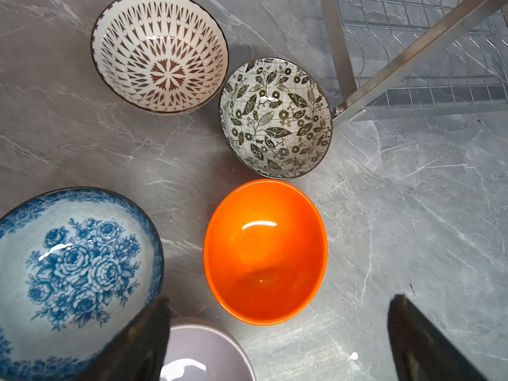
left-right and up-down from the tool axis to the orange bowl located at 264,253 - left by 1.7 cm, then down by 12.4 cm
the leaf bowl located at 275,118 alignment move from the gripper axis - left by 0.7 cm, then down by 2.9 cm
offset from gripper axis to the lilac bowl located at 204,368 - left by 6.9 cm, then down by 19.1 cm
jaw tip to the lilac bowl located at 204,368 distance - 22.0 cm
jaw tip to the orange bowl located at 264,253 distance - 19.3 cm
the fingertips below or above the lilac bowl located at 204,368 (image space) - above
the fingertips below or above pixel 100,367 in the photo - above
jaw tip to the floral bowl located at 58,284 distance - 22.9 cm
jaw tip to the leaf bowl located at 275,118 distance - 24.6 cm
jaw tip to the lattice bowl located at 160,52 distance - 27.6 cm
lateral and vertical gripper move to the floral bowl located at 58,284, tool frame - left by 17.8 cm, then down by 10.5 cm
